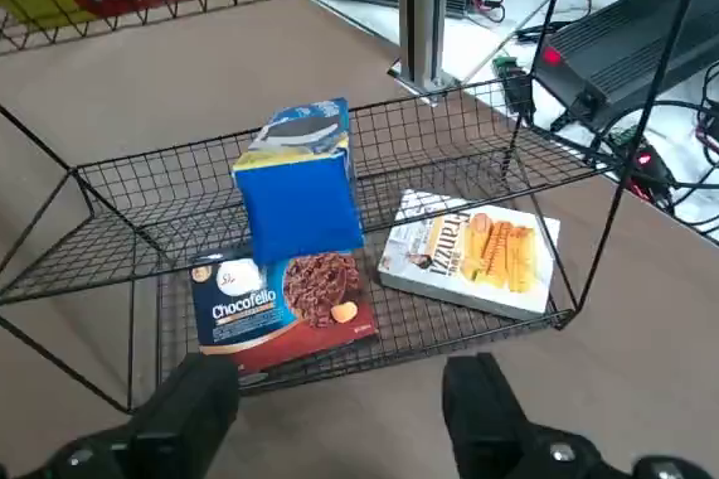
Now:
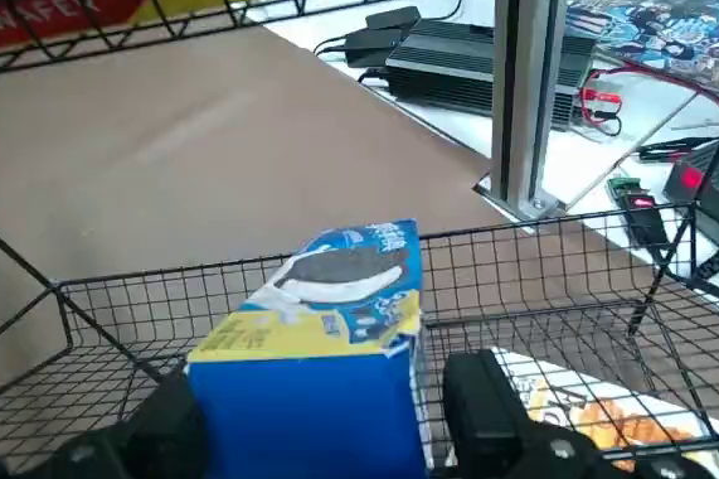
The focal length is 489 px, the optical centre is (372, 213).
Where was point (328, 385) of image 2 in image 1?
[318, 171]
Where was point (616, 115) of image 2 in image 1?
[500, 4]
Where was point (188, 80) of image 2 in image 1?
out of view
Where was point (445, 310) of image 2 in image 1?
[372, 165]
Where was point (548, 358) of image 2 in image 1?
[446, 192]
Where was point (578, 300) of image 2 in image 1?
[465, 150]
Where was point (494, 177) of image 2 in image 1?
[403, 63]
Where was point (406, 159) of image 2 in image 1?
[329, 50]
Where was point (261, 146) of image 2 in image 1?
[196, 44]
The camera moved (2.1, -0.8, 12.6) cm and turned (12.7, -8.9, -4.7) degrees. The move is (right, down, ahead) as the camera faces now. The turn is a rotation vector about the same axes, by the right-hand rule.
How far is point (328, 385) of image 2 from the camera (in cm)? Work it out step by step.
In image 1: (318, 171)
Lens distortion: small
With the camera's turn undone = (318, 171) rotated by (-12.7, 8.9, 4.7) degrees = (393, 279)
Parallax in y = 279 - 385 = -106 px
Pixels from centre = 279 - 213 = 66 px
Depth = (focal length * move down - pixels from centre * move ahead) / parallax = (489 * (-0.8) - 66 * 12.6) / (-106) = (-391.2 - 831.6) / (-106) = -1222.8 / (-106) = 11.5 cm
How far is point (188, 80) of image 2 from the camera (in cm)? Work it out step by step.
In image 1: out of view, so can't triangulate
Depth ~ 79.5 cm
